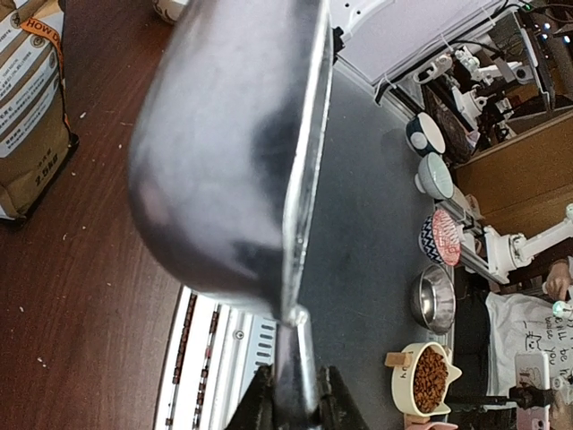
(1) To aim at the bag at (x=37, y=138), where should the TCP go, across and up or down?
Solution: Translate 0.209 m to the left and 0.077 m up.
(2) Distance from the jaw tips to the bag at (x=37, y=138) along the approach axis?
Solution: Something like 0.121 m.
